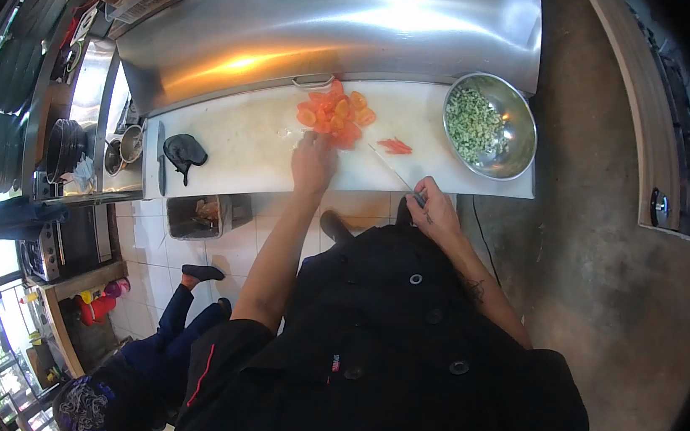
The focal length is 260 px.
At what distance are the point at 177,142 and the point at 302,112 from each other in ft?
1.198

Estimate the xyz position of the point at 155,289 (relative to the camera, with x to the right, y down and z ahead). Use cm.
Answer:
(-158.9, 60.9, 168.5)

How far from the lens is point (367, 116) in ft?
1.918

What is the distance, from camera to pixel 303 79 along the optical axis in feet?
1.898

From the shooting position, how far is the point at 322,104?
1.937 ft

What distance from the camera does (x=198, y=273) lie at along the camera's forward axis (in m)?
1.410

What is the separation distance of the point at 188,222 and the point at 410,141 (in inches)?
51.52

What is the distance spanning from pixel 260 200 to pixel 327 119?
1.019m

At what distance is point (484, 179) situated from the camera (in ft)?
1.853

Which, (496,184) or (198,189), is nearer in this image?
(496,184)

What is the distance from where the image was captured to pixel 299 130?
607 millimetres

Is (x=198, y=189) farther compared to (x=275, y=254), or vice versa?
(x=198, y=189)

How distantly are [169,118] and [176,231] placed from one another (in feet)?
2.797

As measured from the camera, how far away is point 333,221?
1432mm

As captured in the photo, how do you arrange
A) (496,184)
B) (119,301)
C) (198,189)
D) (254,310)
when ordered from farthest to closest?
1. (119,301)
2. (198,189)
3. (496,184)
4. (254,310)

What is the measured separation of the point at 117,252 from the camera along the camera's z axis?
159.8cm

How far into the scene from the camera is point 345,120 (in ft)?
1.932

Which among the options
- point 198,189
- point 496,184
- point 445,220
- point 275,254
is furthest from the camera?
point 198,189

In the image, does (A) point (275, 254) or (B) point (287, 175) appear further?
(B) point (287, 175)

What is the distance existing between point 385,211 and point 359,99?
0.917 metres

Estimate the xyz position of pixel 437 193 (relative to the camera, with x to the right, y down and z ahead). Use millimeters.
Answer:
(185, -46, 497)

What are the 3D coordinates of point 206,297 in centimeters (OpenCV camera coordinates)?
(-95.0, 56.0, 153.3)

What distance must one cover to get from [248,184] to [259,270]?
0.310 m
